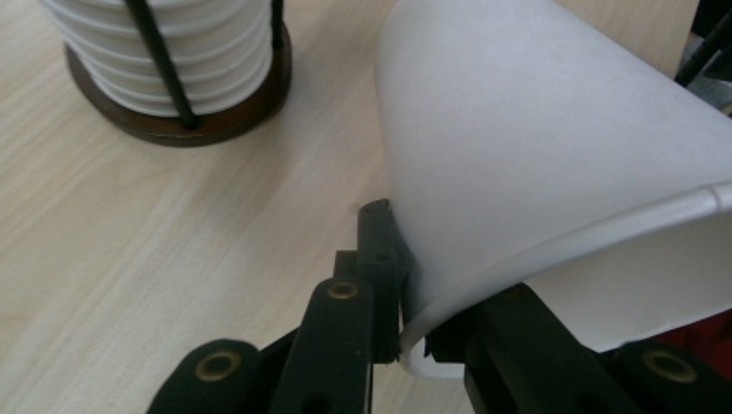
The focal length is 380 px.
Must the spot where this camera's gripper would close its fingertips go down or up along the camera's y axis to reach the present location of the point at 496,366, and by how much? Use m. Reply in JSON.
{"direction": "down", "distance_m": 0.019}

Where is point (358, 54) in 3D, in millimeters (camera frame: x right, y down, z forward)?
(-5, -93, 226)

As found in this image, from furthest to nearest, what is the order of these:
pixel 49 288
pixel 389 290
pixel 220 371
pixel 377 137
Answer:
pixel 377 137, pixel 49 288, pixel 389 290, pixel 220 371

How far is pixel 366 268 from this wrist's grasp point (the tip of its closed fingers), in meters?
0.036

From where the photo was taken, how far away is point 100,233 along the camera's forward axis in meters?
0.168

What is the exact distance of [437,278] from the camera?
7.8 cm

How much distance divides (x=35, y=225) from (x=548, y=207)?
20.3 centimetres

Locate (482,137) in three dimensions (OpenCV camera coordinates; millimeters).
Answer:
(25, -15, 80)

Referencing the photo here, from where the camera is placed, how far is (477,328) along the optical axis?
0.229ft

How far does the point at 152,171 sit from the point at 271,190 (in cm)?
5.7

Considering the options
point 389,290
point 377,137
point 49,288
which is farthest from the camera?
point 377,137

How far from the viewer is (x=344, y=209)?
19.5 cm

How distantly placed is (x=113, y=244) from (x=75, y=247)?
15 mm

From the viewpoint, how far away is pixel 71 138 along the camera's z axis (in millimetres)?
177

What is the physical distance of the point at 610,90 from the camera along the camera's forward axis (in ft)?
0.243

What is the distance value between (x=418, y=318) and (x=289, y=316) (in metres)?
0.111

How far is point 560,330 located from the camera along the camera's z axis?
0.198 ft

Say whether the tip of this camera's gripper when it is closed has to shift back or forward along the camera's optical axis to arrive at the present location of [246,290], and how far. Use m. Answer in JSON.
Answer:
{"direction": "forward", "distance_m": 0.061}

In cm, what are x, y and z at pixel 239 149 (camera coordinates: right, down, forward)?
(-6.6, -3.0, 19.3)

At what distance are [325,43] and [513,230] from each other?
0.631 feet

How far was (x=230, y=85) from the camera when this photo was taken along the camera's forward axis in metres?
0.172

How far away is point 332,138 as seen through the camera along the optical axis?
0.206 meters

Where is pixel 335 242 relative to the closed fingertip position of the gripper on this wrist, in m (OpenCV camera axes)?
(-0.025, 0.010, 0.076)

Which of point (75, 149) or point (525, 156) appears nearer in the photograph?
point (525, 156)

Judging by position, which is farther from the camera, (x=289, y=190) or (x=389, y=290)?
(x=289, y=190)

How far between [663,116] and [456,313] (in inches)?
2.08

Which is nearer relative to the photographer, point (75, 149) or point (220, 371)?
point (220, 371)
